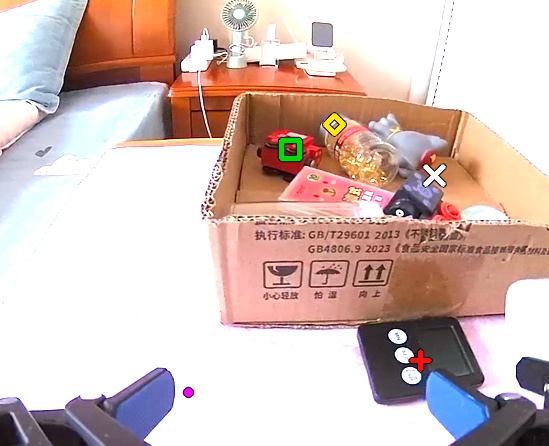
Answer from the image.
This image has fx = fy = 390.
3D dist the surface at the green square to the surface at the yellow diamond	68 millimetres.
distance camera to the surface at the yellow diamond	374 millimetres.
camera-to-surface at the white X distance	380 millimetres.
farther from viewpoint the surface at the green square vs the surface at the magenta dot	The surface at the green square.
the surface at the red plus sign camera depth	198 millimetres.
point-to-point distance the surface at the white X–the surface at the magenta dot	318 millimetres.
